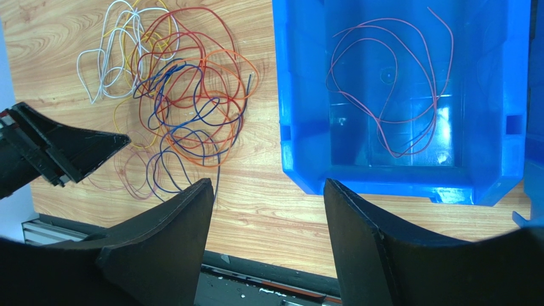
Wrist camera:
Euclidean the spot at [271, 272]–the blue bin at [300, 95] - 28 cm
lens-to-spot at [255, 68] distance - 34 cm
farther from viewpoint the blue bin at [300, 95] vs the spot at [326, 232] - The spot at [326, 232]
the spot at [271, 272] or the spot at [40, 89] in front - The spot at [271, 272]
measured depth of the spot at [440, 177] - 24 cm
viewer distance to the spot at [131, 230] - 8 cm
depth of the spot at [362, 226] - 9 cm
